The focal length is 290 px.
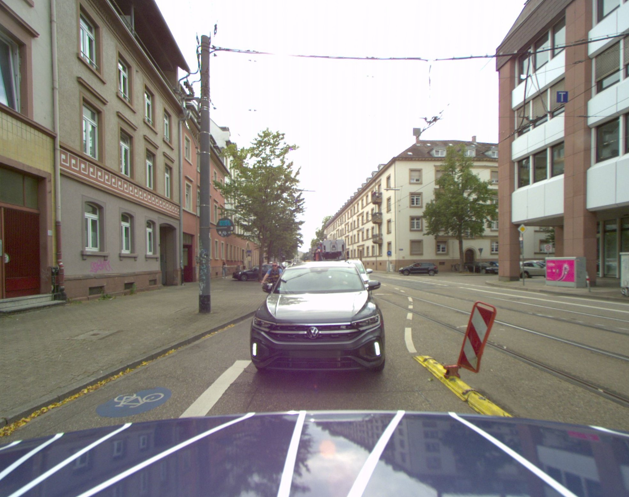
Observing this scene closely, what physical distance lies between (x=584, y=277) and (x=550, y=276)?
1.53 meters

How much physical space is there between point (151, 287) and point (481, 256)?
131 ft

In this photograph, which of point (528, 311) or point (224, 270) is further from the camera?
point (224, 270)

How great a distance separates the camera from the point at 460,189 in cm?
3449

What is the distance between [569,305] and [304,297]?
10882 mm

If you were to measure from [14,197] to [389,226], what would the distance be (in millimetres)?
40078

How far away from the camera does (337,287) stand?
211 inches

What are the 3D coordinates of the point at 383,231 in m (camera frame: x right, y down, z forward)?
(10.48, -2.45, 45.09)

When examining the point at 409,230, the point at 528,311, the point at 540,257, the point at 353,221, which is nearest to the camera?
the point at 528,311

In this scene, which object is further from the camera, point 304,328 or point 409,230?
point 409,230

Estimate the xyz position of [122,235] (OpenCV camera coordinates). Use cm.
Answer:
(-832, -53, 1234)

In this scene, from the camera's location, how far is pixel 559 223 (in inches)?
754

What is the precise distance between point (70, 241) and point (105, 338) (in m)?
5.20

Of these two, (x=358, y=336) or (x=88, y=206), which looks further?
(x=88, y=206)

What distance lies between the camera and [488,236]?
132 ft

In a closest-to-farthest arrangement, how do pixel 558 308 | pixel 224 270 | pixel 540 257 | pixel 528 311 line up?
pixel 528 311 < pixel 558 308 < pixel 224 270 < pixel 540 257

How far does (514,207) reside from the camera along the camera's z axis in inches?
777

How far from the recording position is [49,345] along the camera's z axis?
17.0 ft

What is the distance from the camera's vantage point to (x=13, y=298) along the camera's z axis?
7.29 meters

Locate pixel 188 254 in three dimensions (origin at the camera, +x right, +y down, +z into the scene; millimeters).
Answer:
(-9392, 463, 21248)

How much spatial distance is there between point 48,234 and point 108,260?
2890 mm

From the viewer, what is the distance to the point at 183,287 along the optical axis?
58.8 ft

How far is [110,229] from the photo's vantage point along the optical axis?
11204 millimetres
